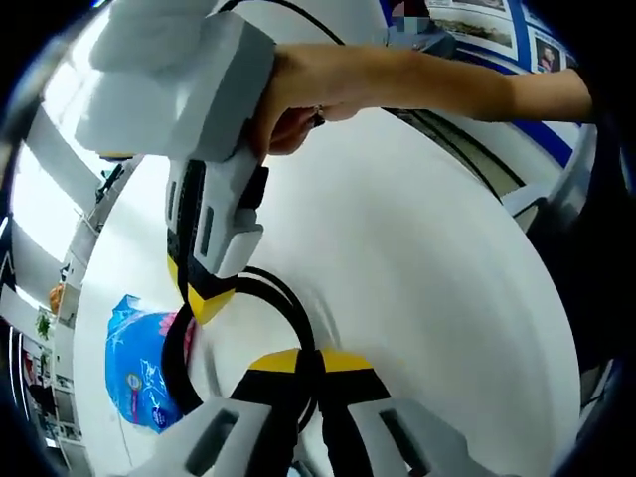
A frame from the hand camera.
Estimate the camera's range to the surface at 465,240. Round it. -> 5 inches
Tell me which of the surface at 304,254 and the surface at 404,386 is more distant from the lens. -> the surface at 304,254
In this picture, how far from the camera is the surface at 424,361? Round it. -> 4 inches
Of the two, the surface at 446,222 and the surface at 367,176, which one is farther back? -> the surface at 367,176
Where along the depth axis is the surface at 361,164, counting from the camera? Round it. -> 9 inches
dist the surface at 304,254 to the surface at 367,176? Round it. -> 4 inches
